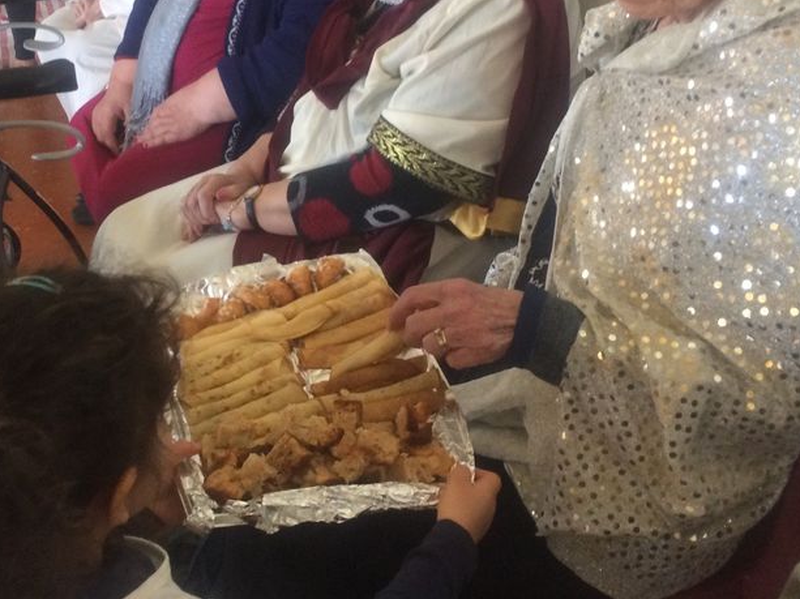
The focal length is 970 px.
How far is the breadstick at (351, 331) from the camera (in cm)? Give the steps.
Edge pixels: (305, 346), (389, 318)
Actual span ≈ 11.1 cm
Span in the image = √((389 − 305)² + (346 − 318)²) = 89 px
Depth = focal length × actual span ÷ span in the image = 970 × 11.1 ÷ 89 = 121.0 cm
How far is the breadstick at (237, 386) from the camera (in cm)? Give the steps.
Edge pixels: (180, 399), (294, 371)
Actual span ≈ 14.0 cm
Span in the image = √((294 − 180)² + (399 − 371)²) = 117 px
Depth = focal length × actual span ÷ span in the image = 970 × 14.0 ÷ 117 = 116.1 cm
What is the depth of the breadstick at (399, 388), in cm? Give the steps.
Edge pixels: (350, 395), (444, 380)
Actual span ≈ 11.0 cm
Span in the image = √((444 − 350)² + (395 − 380)²) = 95 px
Depth = focal length × actual span ÷ span in the image = 970 × 11.0 ÷ 95 = 112.3 cm
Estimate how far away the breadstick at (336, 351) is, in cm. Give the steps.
Edge pixels: (298, 353), (386, 334)
Actual span ≈ 11.0 cm
Span in the image = √((386 − 298)² + (353 − 334)²) = 90 px
Depth = focal length × actual span ÷ span in the image = 970 × 11.0 ÷ 90 = 118.6 cm
